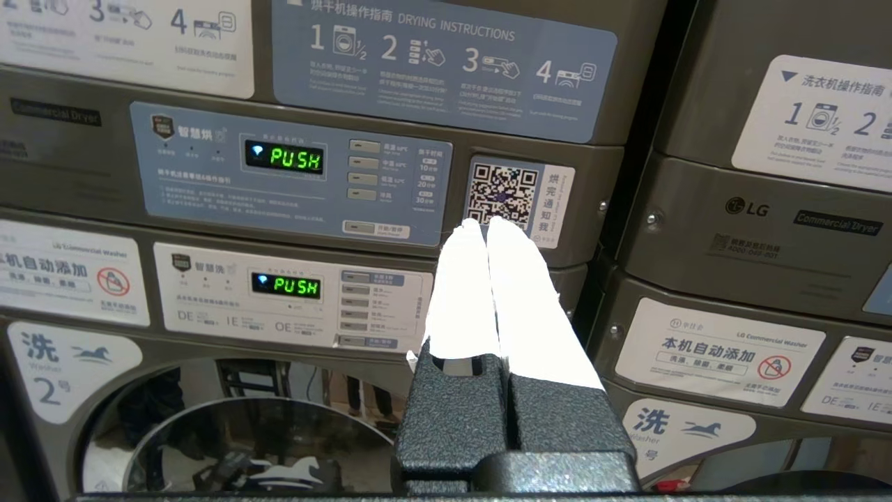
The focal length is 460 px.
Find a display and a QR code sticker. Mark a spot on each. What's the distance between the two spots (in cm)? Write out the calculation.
Display: at (270, 155), depth ~ 41.3 cm
QR code sticker: at (503, 185), depth ~ 43.7 cm
Offset across the image ~ 21.5 cm
Depth offset = 43.7 - 41.3 = 2.4 cm
Straight-line distance = sqrt(offset across the image**2 + depth offset**2) = sqrt(21.5**2 + 2.4**2) = 21.6 cm
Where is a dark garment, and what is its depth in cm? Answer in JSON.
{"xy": [382, 396], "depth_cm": 55.0}
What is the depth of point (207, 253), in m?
0.452
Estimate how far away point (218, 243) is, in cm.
44.9
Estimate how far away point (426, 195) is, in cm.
43.2
